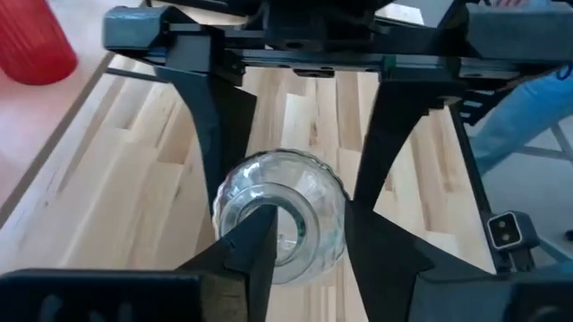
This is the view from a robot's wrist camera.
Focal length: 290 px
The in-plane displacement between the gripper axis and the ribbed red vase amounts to 23 centimeters to the left and 6 centimeters up.
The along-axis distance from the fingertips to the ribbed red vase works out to 17 centimeters.
